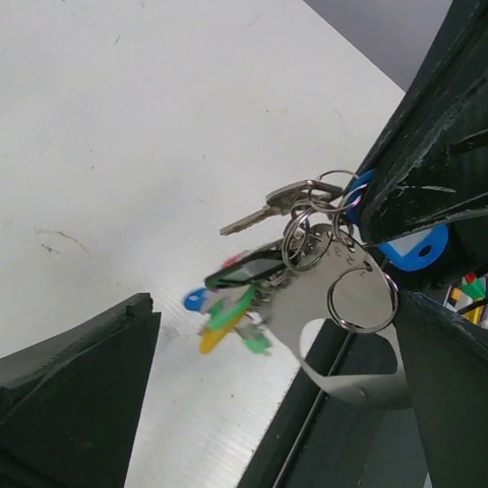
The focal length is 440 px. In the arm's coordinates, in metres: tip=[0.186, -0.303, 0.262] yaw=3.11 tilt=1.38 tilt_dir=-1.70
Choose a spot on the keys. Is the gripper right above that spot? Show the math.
Keys: at (256, 290)
Where the gripper would land: (260, 318)
Error right in the image ≈ -0.005 m
Error up in the image ≈ 0.008 m
Image right, in the arm's axes = (cos(yaw), sin(yaw)) = (cos(3.11), sin(3.11)) = (-1.000, 0.032)
Image up, in the arm's axes = (-sin(yaw), cos(yaw)) = (-0.032, -1.000)
Move = error right × image right + error up × image up = -0.005 × (-1.000, 0.032) + 0.008 × (-0.032, -1.000) = (0.005, -0.008) m
Goal = tip + move = (0.186, -0.303) + (0.005, -0.008) = (0.191, -0.311) m
Distance to move = √(0.005² + (-0.008)²) = 0.009 m
Lined up (within 0.02 m)? 0.009 < 0.02, so yes
